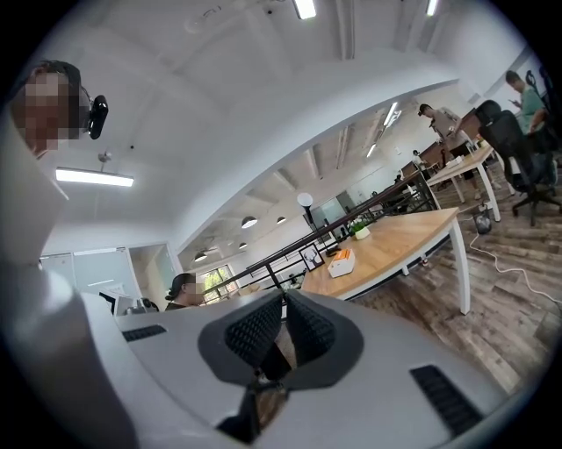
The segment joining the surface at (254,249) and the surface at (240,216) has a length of 2.03 m.
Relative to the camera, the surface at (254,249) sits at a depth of 6.86 m.
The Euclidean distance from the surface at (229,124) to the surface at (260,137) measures 0.83 m.
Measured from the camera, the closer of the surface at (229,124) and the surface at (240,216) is the surface at (229,124).
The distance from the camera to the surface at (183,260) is 4.84 m.
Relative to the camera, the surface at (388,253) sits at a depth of 0.58 m.
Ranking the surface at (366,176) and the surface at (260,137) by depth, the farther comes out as the surface at (366,176).
